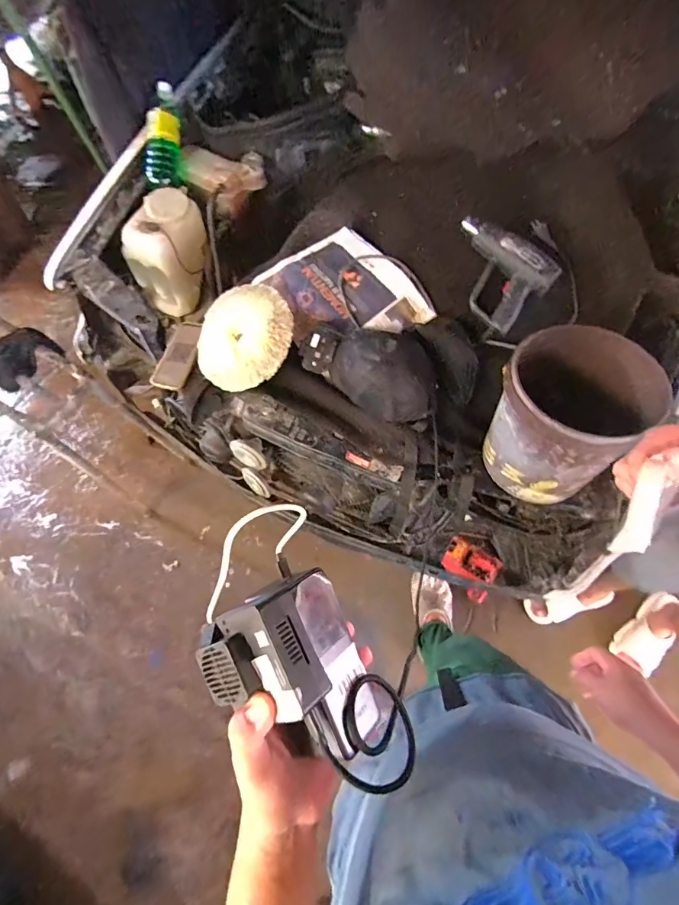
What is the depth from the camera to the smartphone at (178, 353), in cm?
97.9
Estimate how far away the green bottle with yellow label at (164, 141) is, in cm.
113.4
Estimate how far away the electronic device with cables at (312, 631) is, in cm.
31.5
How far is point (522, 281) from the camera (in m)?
0.863
